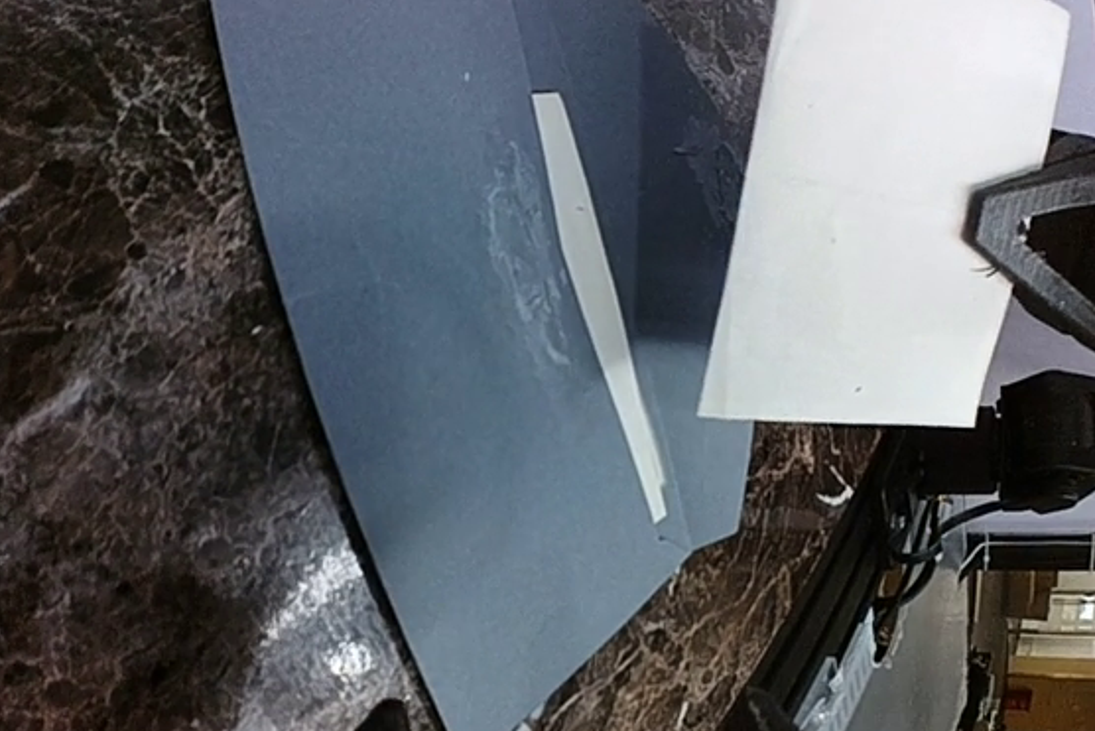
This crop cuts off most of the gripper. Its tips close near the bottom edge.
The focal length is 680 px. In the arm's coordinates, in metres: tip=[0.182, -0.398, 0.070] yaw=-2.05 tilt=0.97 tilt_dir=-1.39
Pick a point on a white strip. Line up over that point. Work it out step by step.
White strip: pixel (568, 184)
Spot straight below the gripper: (365, 649)
Offset right in the picture ≈ 0.061 m
Offset up in the picture ≈ 0.115 m
Picture right, in the arm's axes = (cos(yaw), sin(yaw)) = (cos(-2.05), sin(-2.05)) = (-0.461, -0.887)
Picture up, in the arm's axes = (-sin(yaw), cos(yaw)) = (0.887, -0.461)
Move = offset right × picture right + offset up × picture up = 0.061 × (-0.461, -0.887) + 0.115 × (0.887, -0.461) = (0.074, -0.107) m
Goal = tip + move = (0.182, -0.398) + (0.074, -0.107) = (0.256, -0.505) m
Distance to move = √(0.074² + (-0.107)²) = 0.130 m
Lined up before the move (within 0.02 m)? 0.130 ≥ 0.02, so no
